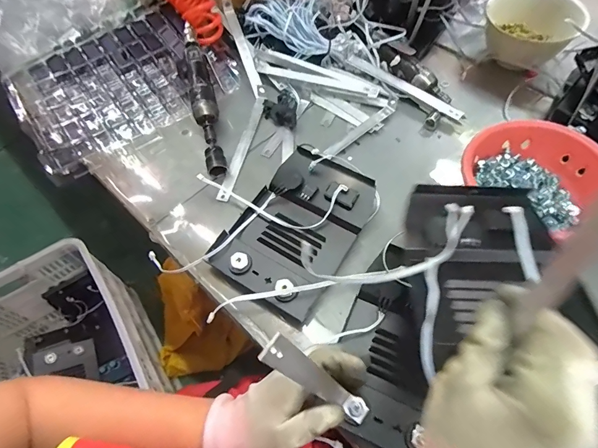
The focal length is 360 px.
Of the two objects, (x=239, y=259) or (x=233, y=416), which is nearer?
(x=233, y=416)

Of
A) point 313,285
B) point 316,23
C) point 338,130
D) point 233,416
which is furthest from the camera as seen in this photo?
point 316,23

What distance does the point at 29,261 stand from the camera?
1.01 meters

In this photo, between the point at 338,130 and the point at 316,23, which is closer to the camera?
the point at 338,130

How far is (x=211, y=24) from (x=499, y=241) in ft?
1.95

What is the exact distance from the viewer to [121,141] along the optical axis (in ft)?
1.96

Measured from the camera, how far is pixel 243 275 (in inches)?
18.21

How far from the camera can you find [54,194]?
6.206ft

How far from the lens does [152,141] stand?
61.3 centimetres

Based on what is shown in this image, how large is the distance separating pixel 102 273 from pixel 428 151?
94.1 centimetres

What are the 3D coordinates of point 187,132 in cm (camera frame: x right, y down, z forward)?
(-19.1, -15.6, 62.2)

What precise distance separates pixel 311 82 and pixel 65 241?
84.6 cm

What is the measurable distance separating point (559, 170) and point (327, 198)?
316mm

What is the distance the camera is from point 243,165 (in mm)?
572

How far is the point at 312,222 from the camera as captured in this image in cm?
49.3

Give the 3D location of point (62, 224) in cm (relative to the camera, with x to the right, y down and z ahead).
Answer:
(-128.2, 0.1, 195.5)

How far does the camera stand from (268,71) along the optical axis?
0.64 meters

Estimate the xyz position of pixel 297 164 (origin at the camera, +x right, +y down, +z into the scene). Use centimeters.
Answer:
(-0.2, -8.4, 51.5)

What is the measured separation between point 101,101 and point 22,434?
533mm

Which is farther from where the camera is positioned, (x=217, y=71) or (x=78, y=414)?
(x=217, y=71)

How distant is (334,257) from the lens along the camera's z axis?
1.550ft

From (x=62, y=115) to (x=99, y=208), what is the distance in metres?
1.51

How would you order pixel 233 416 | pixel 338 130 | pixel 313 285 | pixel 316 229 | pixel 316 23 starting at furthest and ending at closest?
pixel 316 23 > pixel 338 130 > pixel 316 229 > pixel 313 285 > pixel 233 416
